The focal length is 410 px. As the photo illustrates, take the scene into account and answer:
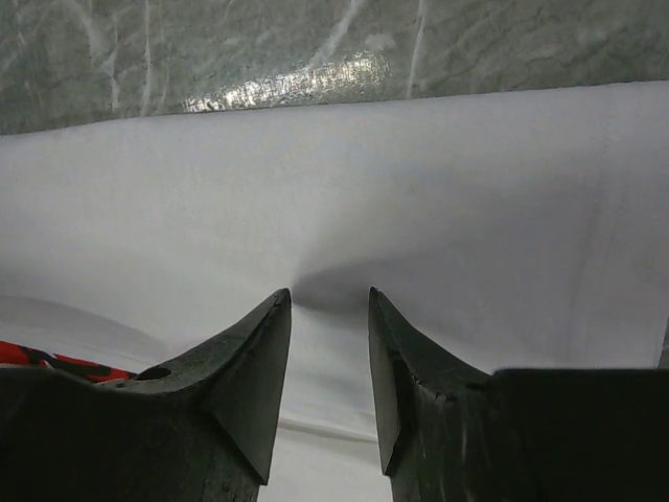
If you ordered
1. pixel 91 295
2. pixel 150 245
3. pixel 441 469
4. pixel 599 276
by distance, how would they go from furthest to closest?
1. pixel 91 295
2. pixel 150 245
3. pixel 599 276
4. pixel 441 469

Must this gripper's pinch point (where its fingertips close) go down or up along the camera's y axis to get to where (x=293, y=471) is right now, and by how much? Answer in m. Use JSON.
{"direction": "down", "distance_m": 0.098}

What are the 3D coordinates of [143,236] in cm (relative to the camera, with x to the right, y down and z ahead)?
(-8.8, -0.5, 18.0)

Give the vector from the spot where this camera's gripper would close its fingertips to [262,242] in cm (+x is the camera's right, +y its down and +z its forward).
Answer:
(-2.7, -2.1, 1.5)

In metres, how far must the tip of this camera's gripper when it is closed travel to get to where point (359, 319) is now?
0.021

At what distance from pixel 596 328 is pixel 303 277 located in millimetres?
106

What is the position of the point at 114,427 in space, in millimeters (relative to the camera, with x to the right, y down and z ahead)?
(-25, 19, 44)

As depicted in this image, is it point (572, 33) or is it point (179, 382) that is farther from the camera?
point (572, 33)

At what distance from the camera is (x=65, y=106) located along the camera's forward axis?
0.557 ft

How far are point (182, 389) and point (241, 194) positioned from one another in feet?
0.356

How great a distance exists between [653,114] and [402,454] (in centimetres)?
11.3

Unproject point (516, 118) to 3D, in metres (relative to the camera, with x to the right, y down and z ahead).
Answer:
(0.052, -0.039, 0.122)

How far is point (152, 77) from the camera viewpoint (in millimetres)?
153

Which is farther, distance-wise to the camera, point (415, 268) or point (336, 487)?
point (336, 487)

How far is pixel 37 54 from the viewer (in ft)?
0.539

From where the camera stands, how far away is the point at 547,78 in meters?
0.117

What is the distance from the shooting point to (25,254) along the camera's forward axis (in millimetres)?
200

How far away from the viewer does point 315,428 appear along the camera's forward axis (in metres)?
0.198

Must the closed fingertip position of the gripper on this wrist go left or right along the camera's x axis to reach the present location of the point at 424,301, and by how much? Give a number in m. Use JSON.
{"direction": "right", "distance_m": 0.036}

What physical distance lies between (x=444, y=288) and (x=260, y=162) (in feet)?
0.269

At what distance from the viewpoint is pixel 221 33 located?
0.459 ft

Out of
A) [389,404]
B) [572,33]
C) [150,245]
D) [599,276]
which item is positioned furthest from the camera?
[150,245]

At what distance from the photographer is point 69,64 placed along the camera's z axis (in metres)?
0.162

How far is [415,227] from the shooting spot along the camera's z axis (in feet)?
0.470

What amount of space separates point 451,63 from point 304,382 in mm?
141

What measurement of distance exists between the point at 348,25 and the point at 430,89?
0.106 feet

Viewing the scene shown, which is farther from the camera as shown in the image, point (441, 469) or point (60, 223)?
point (60, 223)
